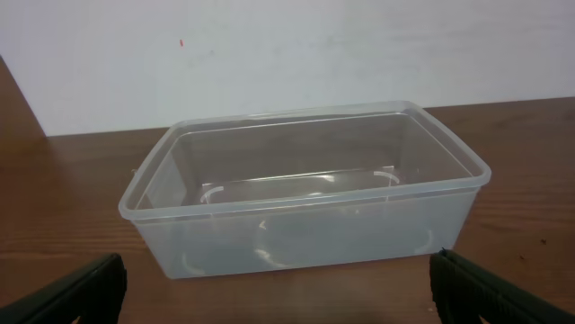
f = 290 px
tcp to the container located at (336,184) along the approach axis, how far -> 0.282m
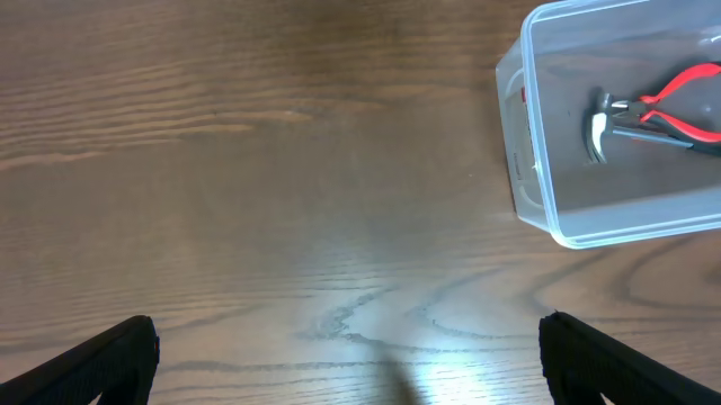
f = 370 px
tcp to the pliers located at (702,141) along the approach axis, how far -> 0.260m
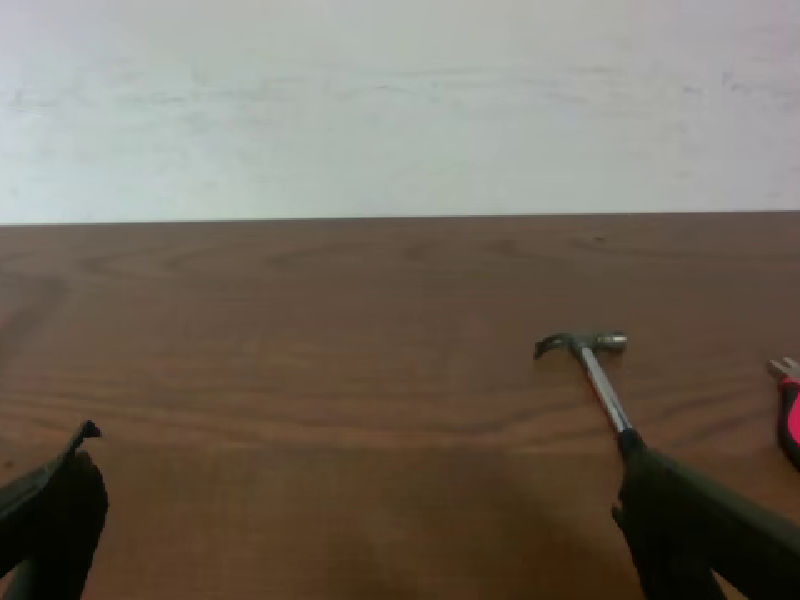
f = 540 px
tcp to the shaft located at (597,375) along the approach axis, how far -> 0.236m
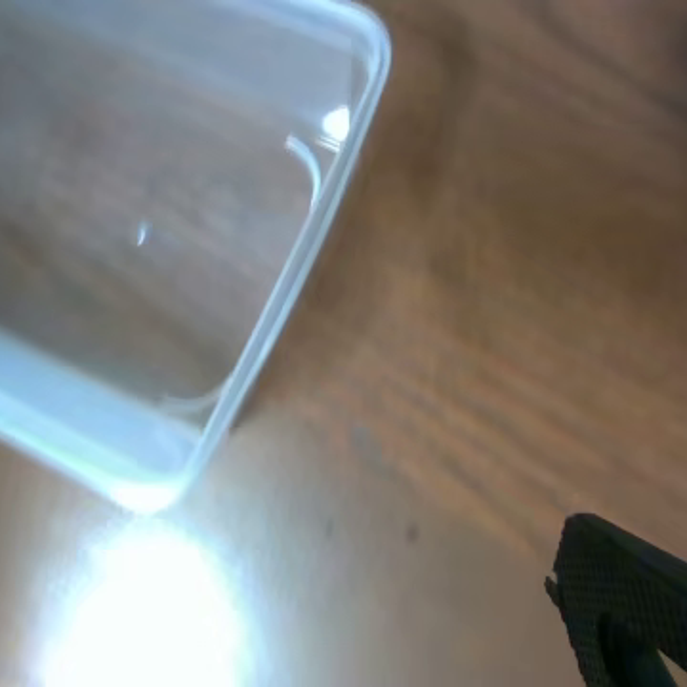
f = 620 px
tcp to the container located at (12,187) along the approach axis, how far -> 0.266m
